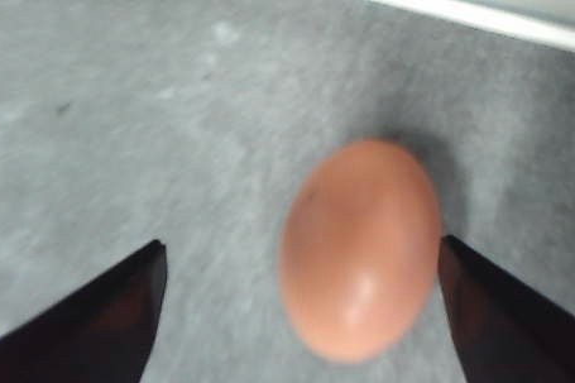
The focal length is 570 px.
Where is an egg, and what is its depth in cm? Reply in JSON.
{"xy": [360, 235], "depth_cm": 14.3}
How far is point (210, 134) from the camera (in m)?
0.199
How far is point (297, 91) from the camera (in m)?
0.194
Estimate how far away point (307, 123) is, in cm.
19.1
